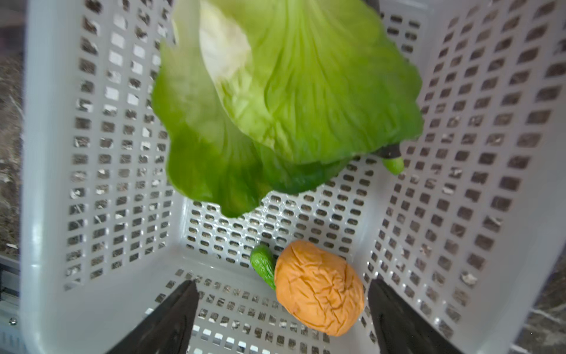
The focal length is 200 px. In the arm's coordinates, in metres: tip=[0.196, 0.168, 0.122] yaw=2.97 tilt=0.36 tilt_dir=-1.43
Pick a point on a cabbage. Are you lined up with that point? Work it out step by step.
Cabbage: pixel (317, 85)
Going straight down, the gripper lands at: (291, 216)
Offset right in the image ≈ 0.017 m
Offset up in the image ≈ 0.091 m
Image right, in the arm's axes = (cos(yaw), sin(yaw)) = (cos(2.97), sin(2.97)) = (-0.985, 0.171)
Image up, in the arm's axes = (-sin(yaw), cos(yaw)) = (-0.171, -0.985)
Move = offset right · image right + offset up · image up = 0.017 · (-0.985, 0.171) + 0.091 · (-0.171, -0.985) = (-0.032, -0.087) m
New position = tip + move = (0.196, 0.168) + (-0.032, -0.087) = (0.164, 0.081) m
Length of the move = √((-0.032)² + (-0.087)²) = 0.093 m
Lined up (within 0.02 m)? 0.093 ≥ 0.02, so no
